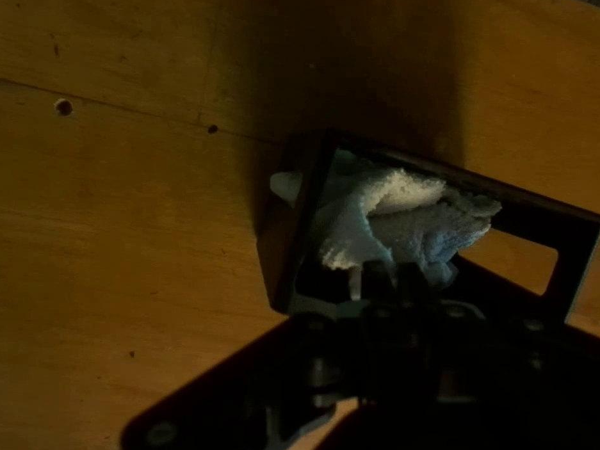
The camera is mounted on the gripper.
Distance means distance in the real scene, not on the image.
Measured point to point, the spot at (x=536, y=66) and the spot at (x=543, y=80) are 12 millimetres apart.
Relative to the camera, the spot at (x=65, y=340) sits at a depth of 318 millimetres.
The spot at (x=67, y=292) and the spot at (x=416, y=115) sit about 263 millimetres from each other.
Taking depth into account, the spot at (x=469, y=50) and the spot at (x=65, y=340) are 337 millimetres apart.
